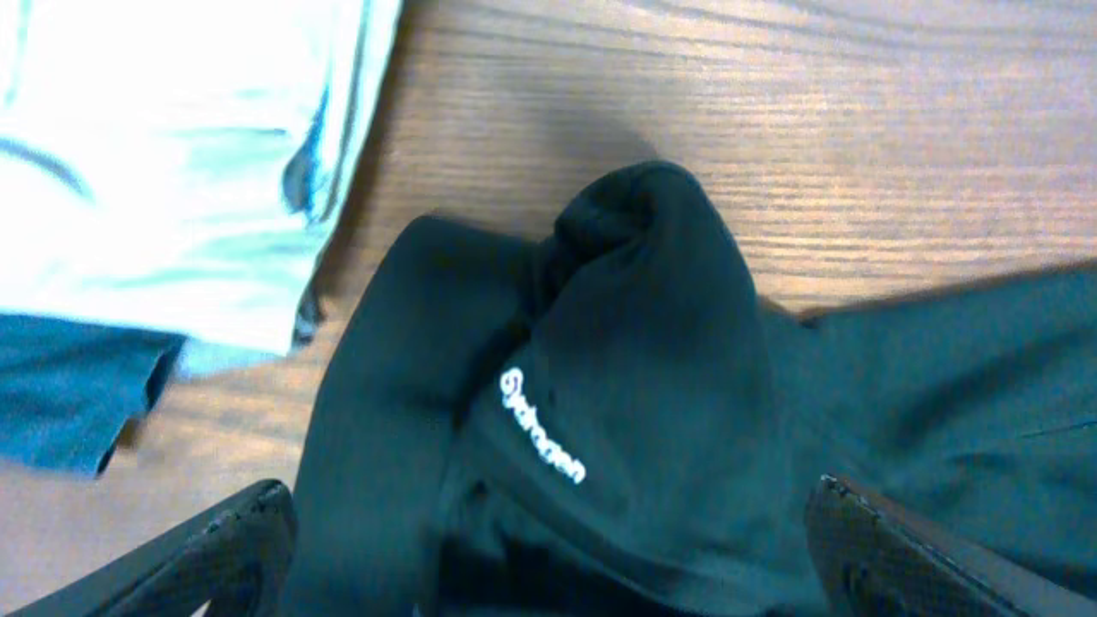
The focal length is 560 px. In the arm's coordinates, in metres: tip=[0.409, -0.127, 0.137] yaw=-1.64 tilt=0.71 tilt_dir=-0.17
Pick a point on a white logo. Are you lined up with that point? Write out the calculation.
White logo: pixel (532, 425)
Going straight down, the gripper lands at: (520, 476)
Gap right in the image ≈ 0.005 m
Gap up in the image ≈ 0.019 m
Image right, in the arm's axes = (cos(yaw), sin(yaw)) = (cos(-1.64), sin(-1.64)) = (-0.069, -0.998)
Image up, in the arm's axes = (-sin(yaw), cos(yaw)) = (0.998, -0.069)
Move = gap right × image right + gap up × image up = 0.005 × (-0.069, -0.998) + 0.019 × (0.998, -0.069) = (0.019, -0.006) m
Target = tip + move = (0.409, -0.127) + (0.019, -0.006) = (0.428, -0.133) m
Length of the move = √(0.019² + (-0.006)²) = 0.01992 m
Lined up (within 0.02 m)? 0.01992 < 0.02, so yes
